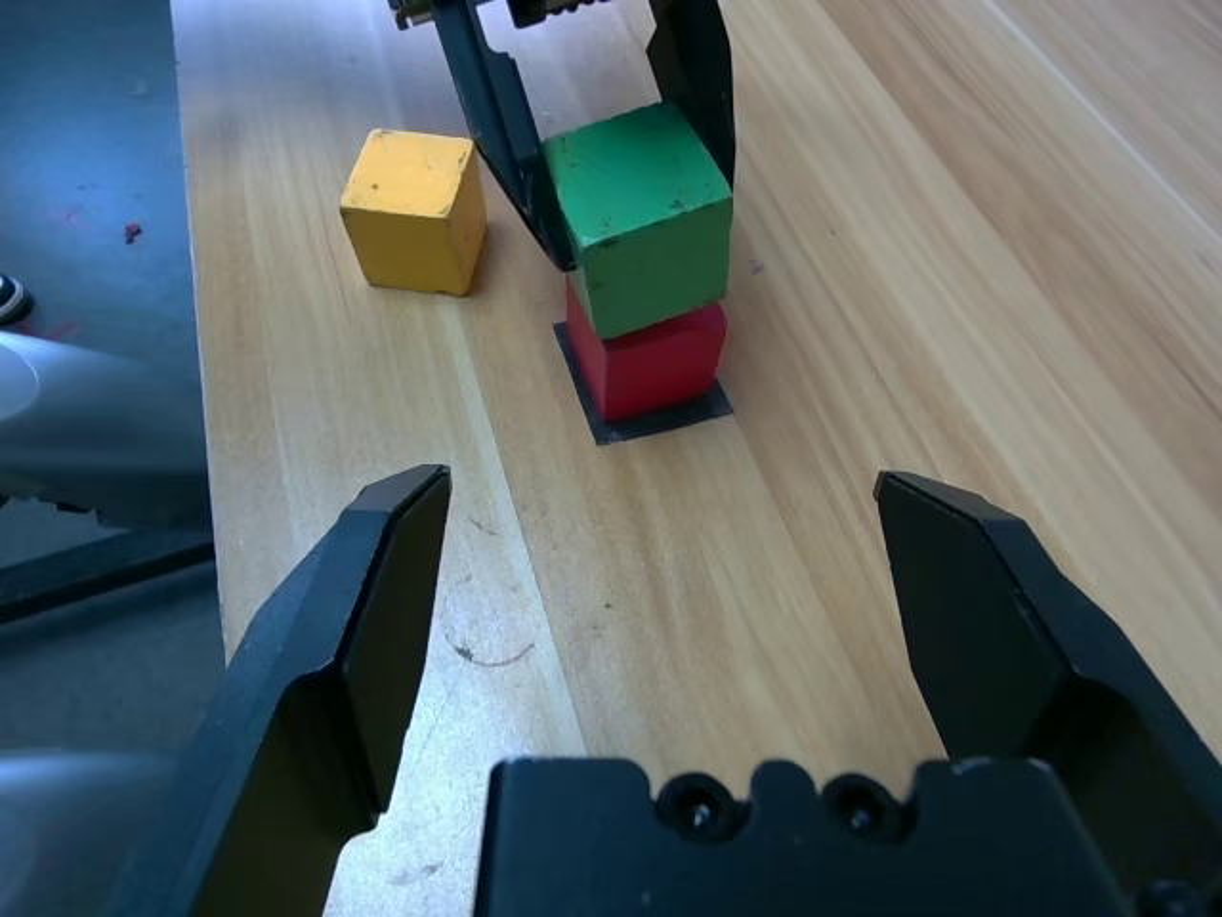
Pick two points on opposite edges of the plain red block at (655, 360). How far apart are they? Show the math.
True span: about 4.9 cm
Edge pixels: (571, 348), (714, 370)
Apparent span = sqrt((714 - 571)^2 + (370 - 348)^2) = 145 px
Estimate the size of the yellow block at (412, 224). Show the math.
True span: about 5.4 cm
Edge pixels: (406, 288), (421, 132)
Apparent span = sqrt((421 - 406)^2 + (288 - 132)^2) = 157 px
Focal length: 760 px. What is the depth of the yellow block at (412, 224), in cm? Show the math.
Distance from the camera = focal length * true span / apparent span = 760 * 5.4 / 157 = 26.1 cm
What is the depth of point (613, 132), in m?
0.198
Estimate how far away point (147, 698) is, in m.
0.912
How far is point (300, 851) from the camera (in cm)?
7.7
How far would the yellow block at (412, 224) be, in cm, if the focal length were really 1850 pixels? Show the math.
Distance from the camera = focal length * true span / apparent span = 1850 * 5.4 / 157 = 63.6 cm
